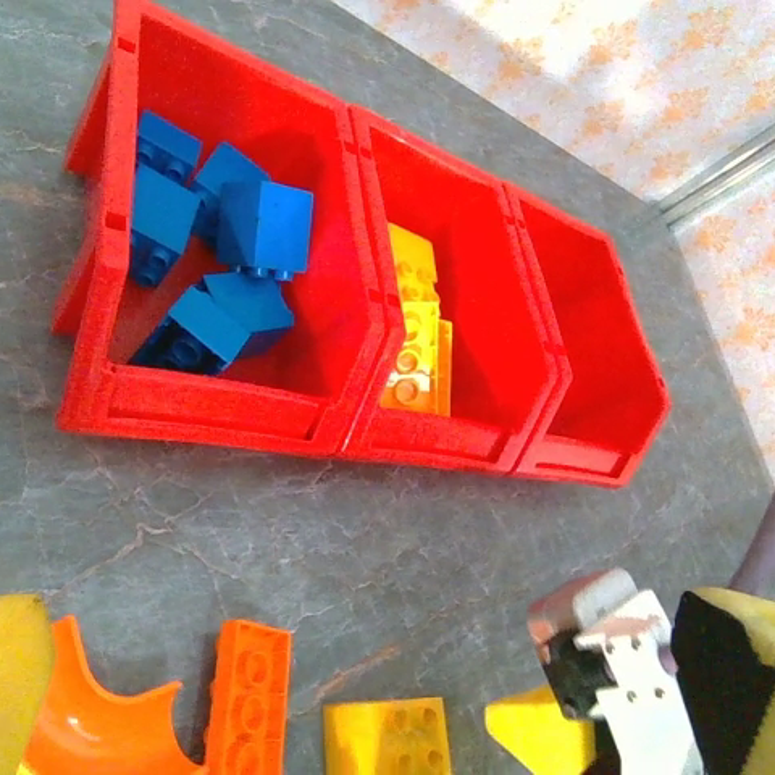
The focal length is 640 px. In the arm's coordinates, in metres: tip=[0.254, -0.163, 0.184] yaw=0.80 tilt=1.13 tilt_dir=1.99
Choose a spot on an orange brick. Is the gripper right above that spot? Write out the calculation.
Orange brick: at (247, 703)
Where the gripper would land: (63, 701)
Error right in the image: about 0.067 m
Error up in the image: about 0.004 m
Image right, in the arm's axes = (cos(yaw), sin(yaw)) = (cos(0.80), sin(0.80)) = (0.697, 0.717)
Image up, in the arm's axes = (-sin(yaw), cos(yaw)) = (-0.717, 0.697)
Move = error right * image right + error up * image up = 0.067 * (0.697, 0.717) + 0.004 * (-0.717, 0.697) = (0.044, 0.051) m
New position = tip + move = (0.254, -0.163) + (0.044, 0.051) = (0.298, -0.112) m
Length of the move = sqrt(0.044^2 + 0.051^2) = 0.067 m
Lined up (within 0.02 m)? 0.067 >= 0.02, so no
